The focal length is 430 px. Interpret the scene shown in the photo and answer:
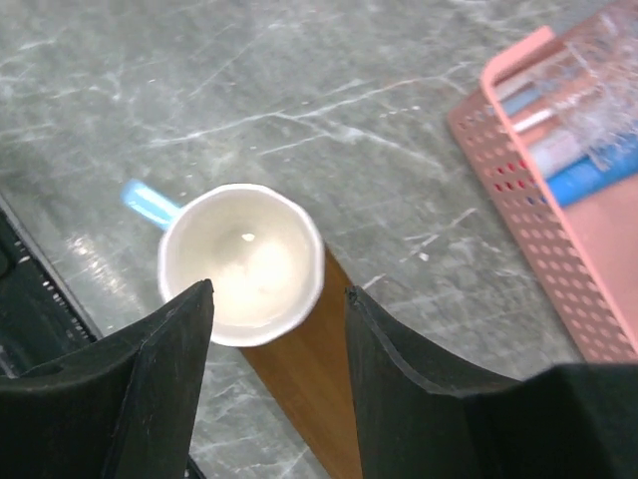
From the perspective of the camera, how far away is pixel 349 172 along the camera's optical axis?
1.207 ft

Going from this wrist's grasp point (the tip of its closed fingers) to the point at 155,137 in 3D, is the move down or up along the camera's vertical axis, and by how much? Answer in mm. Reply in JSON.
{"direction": "up", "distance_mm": 101}

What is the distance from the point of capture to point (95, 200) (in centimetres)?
33.5

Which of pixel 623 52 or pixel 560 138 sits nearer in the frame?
pixel 623 52

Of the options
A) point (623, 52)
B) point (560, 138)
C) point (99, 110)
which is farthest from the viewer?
point (560, 138)

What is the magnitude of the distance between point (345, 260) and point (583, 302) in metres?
0.187

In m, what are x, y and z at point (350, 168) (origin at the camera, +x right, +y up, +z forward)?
(0.026, 0.060, 0.368)

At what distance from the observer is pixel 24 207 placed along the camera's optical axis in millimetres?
327

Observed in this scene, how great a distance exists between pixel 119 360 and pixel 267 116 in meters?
0.305

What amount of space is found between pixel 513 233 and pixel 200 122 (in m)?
0.282

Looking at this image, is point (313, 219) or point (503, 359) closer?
point (313, 219)

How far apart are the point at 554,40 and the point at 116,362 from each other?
348 mm

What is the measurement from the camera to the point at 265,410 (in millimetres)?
358

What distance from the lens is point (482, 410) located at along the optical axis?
0.150ft

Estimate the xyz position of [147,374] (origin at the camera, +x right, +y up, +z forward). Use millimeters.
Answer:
(-33, -26, 80)

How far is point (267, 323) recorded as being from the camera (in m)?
0.227

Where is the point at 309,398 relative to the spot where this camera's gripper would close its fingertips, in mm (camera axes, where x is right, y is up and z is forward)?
(7, -107, 193)

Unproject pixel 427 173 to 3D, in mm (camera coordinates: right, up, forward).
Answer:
(92, 57, 379)

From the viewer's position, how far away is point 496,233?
1.275 feet

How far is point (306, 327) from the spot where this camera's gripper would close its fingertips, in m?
0.199

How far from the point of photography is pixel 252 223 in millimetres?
252

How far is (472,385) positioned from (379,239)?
30.7cm

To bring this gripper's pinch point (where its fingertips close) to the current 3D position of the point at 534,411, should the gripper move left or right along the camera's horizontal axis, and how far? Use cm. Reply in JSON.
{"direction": "right", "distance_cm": 3.3}

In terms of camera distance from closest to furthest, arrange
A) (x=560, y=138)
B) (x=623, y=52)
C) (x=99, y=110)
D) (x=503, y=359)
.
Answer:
(x=623, y=52)
(x=99, y=110)
(x=560, y=138)
(x=503, y=359)

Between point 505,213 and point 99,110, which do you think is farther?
point 505,213

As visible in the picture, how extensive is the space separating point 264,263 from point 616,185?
1.107 ft

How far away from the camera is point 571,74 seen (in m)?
0.376
